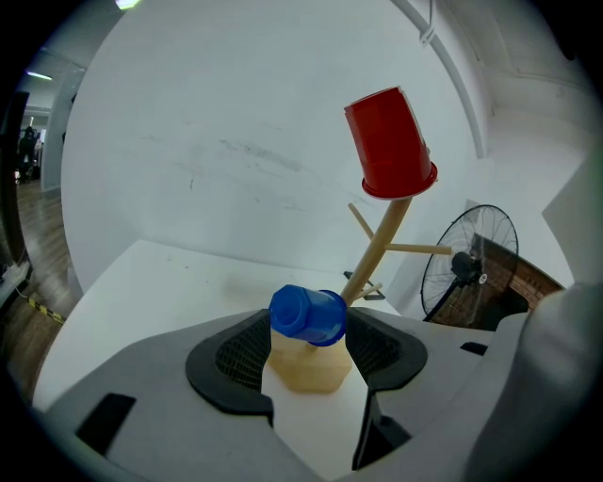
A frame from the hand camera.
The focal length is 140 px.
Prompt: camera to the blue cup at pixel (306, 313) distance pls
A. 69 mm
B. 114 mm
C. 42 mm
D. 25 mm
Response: B

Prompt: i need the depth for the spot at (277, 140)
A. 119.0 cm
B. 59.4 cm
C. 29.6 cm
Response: C

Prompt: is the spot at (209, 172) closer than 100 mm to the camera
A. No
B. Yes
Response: A

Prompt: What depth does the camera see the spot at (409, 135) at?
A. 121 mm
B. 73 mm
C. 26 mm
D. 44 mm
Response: B

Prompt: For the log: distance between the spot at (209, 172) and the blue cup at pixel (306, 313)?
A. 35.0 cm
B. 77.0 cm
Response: A

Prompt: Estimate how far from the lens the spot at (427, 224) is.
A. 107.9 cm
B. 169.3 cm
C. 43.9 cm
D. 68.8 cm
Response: D

